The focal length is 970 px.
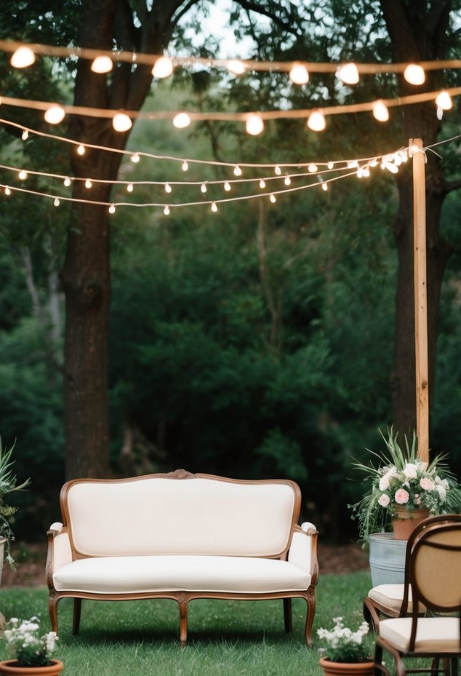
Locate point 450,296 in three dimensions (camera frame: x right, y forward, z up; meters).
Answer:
(3.27, 14.52, 0.61)

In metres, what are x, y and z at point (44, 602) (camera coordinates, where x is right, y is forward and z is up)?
(-1.61, 8.27, -2.29)

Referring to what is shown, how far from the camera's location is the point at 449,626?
14.3ft

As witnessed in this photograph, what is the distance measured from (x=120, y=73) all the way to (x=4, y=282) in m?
9.14

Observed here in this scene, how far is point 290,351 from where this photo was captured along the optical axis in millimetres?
16035

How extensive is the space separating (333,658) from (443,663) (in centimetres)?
64

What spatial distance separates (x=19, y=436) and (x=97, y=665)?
34.0 ft

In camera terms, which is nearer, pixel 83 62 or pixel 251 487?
pixel 251 487

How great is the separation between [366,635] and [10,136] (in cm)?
692

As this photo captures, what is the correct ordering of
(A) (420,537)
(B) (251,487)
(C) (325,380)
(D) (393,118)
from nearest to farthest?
(A) (420,537) → (B) (251,487) → (D) (393,118) → (C) (325,380)

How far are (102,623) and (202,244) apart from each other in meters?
9.58

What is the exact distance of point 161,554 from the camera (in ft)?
22.8

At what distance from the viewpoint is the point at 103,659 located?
5.67 meters

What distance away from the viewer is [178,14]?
10127mm

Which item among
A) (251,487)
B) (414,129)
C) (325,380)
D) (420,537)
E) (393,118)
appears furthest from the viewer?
(325,380)

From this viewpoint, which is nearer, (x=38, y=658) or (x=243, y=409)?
(x=38, y=658)

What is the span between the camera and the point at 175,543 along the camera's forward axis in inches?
275

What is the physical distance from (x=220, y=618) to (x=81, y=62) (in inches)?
209

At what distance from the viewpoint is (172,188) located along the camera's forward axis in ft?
54.5

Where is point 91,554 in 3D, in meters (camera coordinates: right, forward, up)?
(-0.99, 6.83, -1.54)

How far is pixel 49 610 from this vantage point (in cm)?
622

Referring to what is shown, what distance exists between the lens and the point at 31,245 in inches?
456

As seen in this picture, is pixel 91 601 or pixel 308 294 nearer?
pixel 91 601
